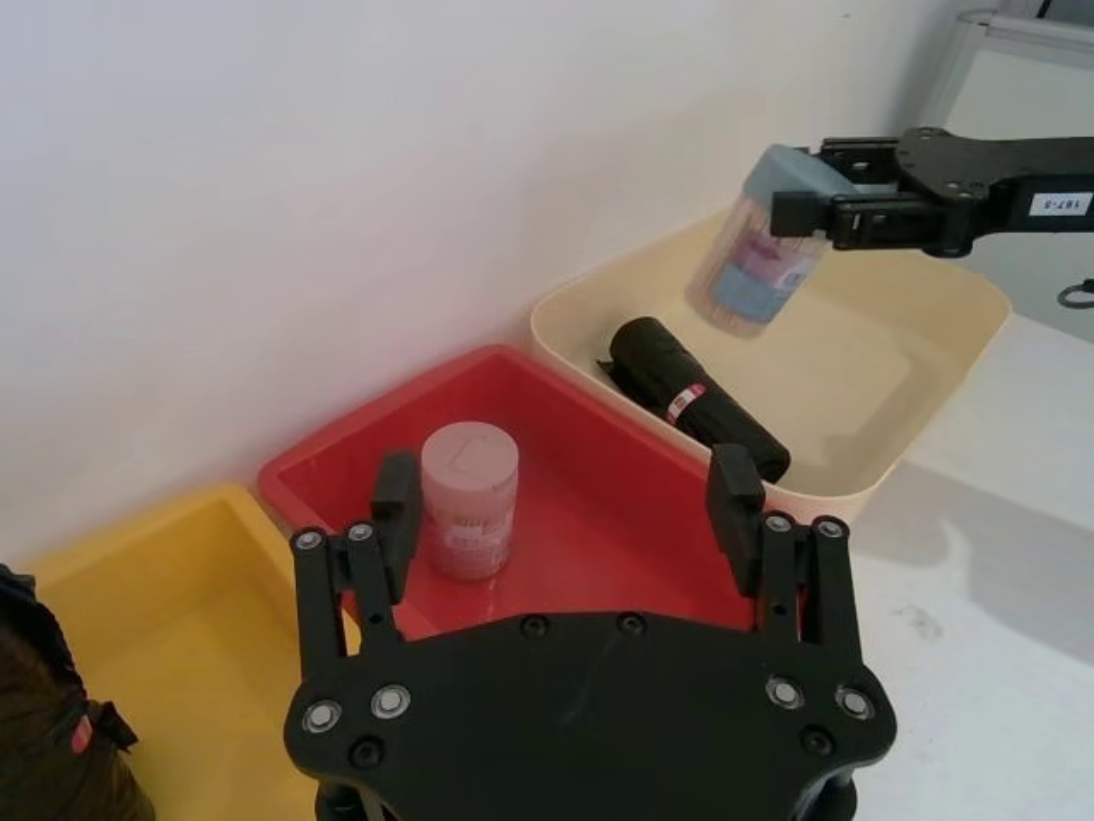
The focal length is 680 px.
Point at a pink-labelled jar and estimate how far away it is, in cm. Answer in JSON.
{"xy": [470, 496], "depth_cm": 33.4}
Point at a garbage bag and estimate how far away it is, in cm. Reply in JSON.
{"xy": [703, 402], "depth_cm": 46.1}
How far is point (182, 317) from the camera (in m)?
0.291
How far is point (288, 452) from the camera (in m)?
0.357
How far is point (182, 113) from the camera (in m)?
0.253
